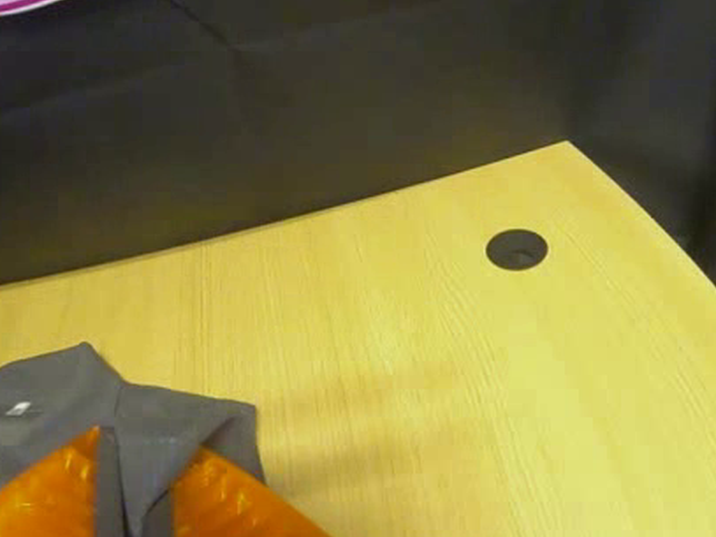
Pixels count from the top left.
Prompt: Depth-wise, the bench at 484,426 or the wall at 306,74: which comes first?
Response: the bench

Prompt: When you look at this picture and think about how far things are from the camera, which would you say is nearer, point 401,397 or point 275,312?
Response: point 401,397

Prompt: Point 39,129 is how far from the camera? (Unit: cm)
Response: approx. 37.2 cm

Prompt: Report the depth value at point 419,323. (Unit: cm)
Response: approx. 44.1 cm

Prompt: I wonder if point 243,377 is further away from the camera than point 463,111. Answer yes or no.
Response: no

